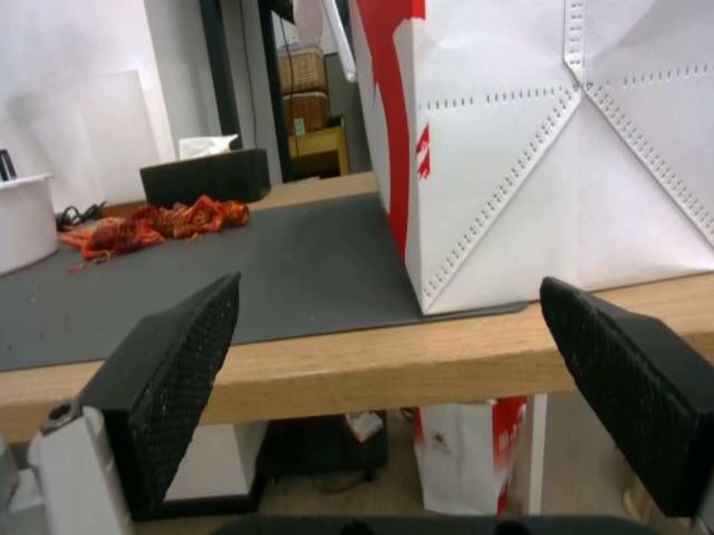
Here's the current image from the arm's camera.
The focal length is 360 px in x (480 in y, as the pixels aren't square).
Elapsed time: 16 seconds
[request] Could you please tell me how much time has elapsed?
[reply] The elapsed time is 16 seconds.
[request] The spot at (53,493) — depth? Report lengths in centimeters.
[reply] Close to 5.8 cm.
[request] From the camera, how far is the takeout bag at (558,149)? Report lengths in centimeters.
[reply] Looks like 20.9 cm.
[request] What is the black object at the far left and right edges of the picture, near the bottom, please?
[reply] The gripper's fingers
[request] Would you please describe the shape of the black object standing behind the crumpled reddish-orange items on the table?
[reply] It is a long rectangular box shape.
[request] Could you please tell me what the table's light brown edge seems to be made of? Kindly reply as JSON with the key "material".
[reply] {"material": "wood"}
